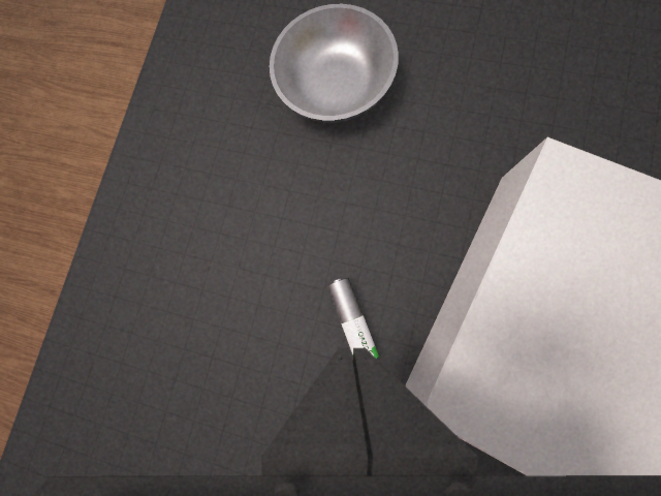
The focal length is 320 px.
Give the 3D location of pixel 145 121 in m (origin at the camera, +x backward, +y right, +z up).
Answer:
(-0.243, -0.139, 0.095)

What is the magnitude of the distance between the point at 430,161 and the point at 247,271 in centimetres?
14.2

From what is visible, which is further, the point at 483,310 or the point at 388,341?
the point at 388,341

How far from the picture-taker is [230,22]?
249 millimetres

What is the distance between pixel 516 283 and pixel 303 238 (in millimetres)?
126

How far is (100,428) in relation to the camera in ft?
0.687

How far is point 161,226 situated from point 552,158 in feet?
0.778

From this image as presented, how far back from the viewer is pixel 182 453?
20.2cm

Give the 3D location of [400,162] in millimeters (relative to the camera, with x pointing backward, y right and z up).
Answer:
(-217, 47, 57)

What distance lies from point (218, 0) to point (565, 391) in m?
0.336

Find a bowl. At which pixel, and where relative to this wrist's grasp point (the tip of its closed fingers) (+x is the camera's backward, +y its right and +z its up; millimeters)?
(334, 62), offset (-111, -5, 175)

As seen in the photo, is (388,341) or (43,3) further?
(43,3)

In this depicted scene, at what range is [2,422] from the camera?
1014mm

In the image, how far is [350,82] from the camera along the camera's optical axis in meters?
0.226

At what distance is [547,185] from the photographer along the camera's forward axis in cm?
15.1

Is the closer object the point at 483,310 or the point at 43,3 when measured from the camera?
the point at 483,310

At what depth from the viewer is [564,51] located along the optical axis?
21.8cm

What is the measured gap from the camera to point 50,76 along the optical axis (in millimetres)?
1207

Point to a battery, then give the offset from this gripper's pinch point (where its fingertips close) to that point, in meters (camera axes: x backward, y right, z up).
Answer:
(351, 316), offset (-0.072, 0.005, 0.003)
